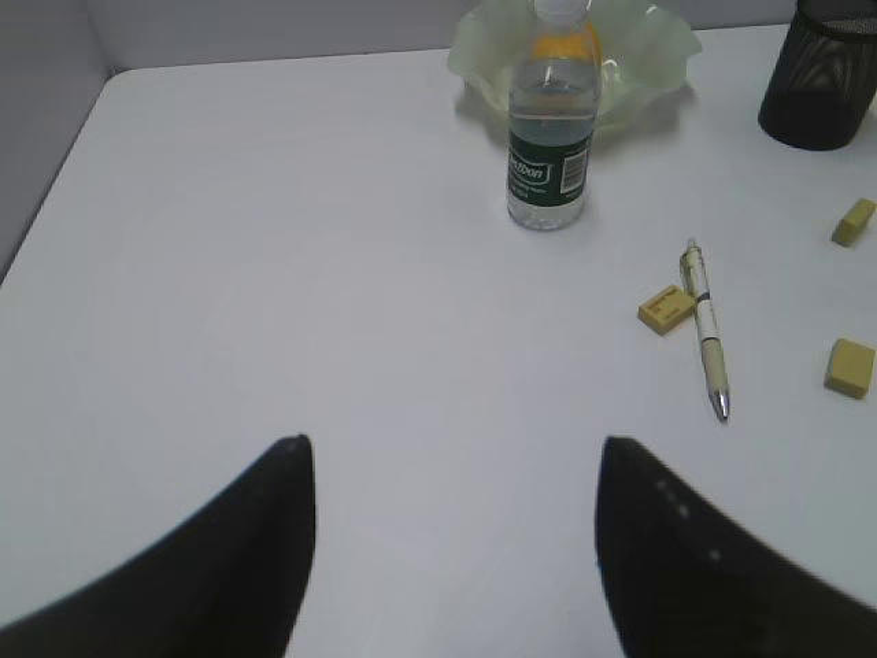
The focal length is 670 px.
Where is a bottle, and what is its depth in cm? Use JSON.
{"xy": [555, 81], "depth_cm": 42.8}
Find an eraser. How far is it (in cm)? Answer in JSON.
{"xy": [672, 305], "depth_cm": 43.9}
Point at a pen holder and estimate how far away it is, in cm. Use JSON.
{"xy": [824, 85], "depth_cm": 51.9}
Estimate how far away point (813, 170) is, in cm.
53.7
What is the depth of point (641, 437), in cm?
38.8
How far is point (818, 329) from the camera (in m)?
0.433
